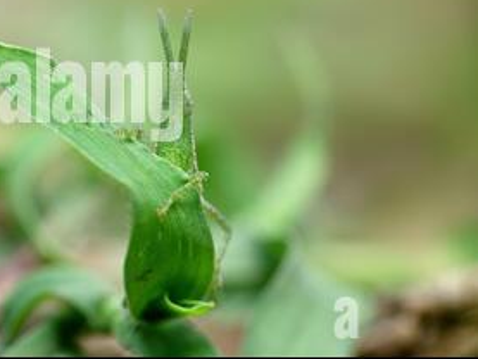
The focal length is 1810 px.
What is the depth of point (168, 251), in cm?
21.4
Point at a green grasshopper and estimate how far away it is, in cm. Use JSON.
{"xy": [187, 137], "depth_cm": 21.1}
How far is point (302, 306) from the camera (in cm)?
25.7
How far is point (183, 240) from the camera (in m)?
0.213
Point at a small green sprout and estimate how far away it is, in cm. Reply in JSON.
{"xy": [149, 183], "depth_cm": 21.1}
